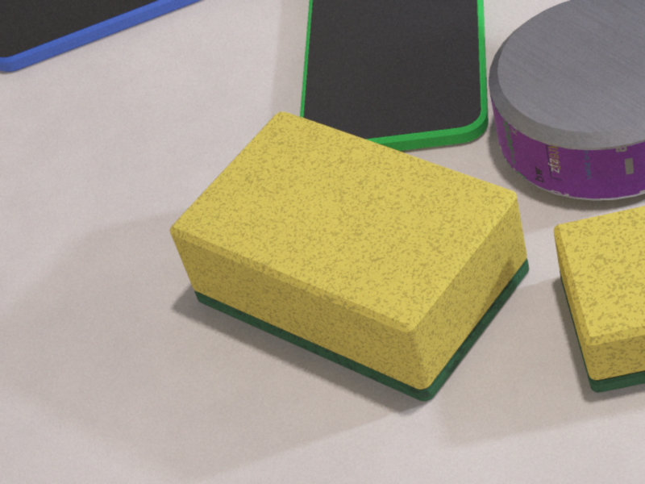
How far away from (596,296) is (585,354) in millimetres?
19

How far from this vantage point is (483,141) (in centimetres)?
61.5

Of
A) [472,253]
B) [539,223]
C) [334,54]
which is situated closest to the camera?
[472,253]

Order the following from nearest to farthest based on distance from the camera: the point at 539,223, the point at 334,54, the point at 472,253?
the point at 472,253 → the point at 539,223 → the point at 334,54

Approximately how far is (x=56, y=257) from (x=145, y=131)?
74 mm

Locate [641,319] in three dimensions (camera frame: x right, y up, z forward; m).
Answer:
(0.103, -0.025, 0.503)

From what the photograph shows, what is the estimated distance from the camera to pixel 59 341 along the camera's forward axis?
59.0cm

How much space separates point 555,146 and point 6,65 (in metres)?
0.272

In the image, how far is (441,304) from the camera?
0.517 metres

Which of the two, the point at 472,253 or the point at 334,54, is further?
the point at 334,54

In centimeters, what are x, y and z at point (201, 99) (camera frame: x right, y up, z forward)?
(-5.2, 6.1, 66.9)

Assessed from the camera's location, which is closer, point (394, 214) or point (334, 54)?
point (394, 214)

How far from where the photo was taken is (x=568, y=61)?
584mm

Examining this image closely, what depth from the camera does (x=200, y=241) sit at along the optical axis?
1.814 feet

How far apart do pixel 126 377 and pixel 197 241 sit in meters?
0.059

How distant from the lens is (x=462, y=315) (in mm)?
532

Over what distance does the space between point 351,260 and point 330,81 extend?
0.137 meters

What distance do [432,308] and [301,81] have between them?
7.13 inches

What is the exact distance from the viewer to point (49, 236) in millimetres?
630

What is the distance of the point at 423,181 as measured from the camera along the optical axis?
1.801ft

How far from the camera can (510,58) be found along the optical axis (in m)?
0.592

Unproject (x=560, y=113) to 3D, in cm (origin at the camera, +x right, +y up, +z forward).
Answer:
(8.6, 4.7, 56.6)

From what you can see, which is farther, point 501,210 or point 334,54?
point 334,54
